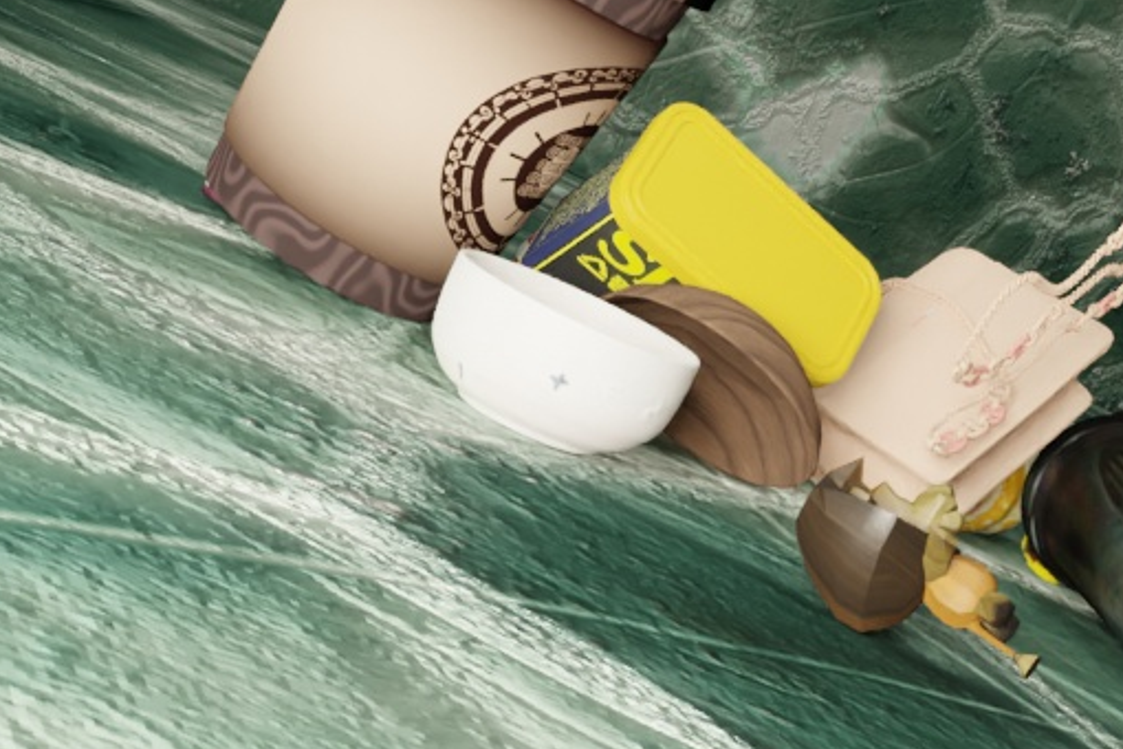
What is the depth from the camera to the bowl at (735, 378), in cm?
87.5
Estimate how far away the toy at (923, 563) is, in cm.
71.3
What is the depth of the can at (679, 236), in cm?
93.7
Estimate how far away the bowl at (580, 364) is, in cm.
79.9
